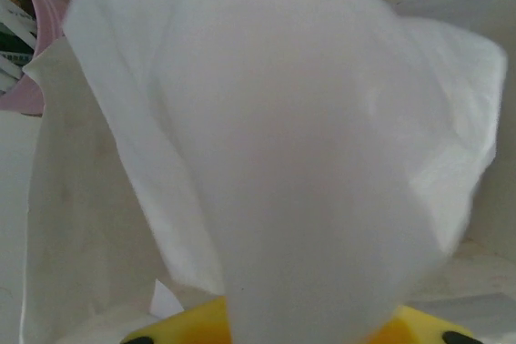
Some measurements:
Measured against the claw, the pink cup at (23, 98) lies left.
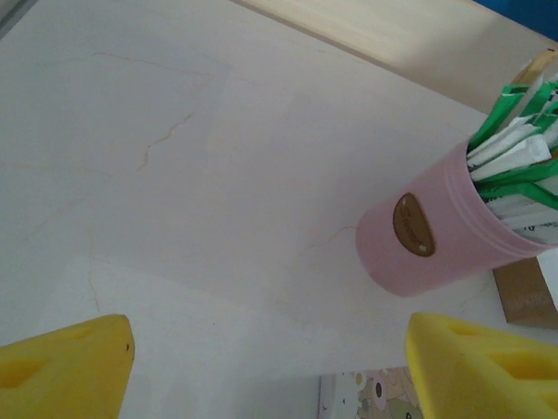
Measured against the claw, the brown oval label at (411, 224) lies right.
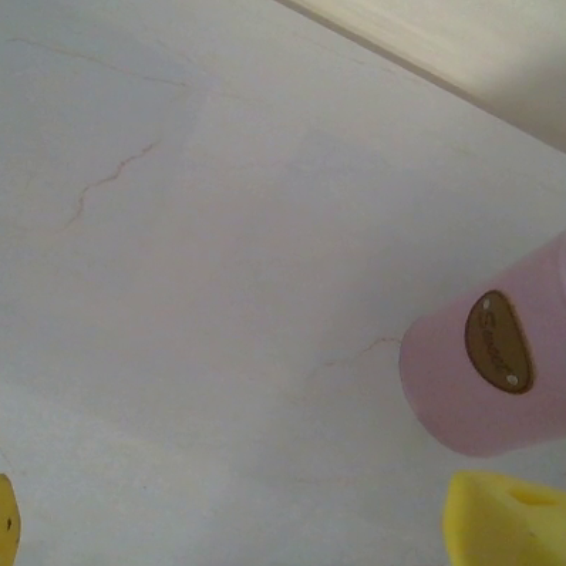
Measured against the claw, the pink cup at (538, 357) lies right.
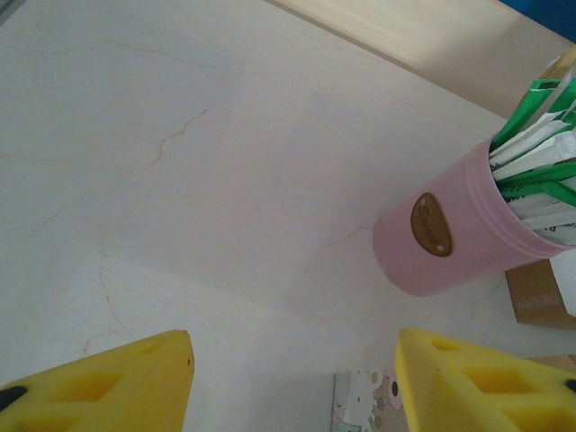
Measured against the claw, the pink cup at (454, 234) lies right.
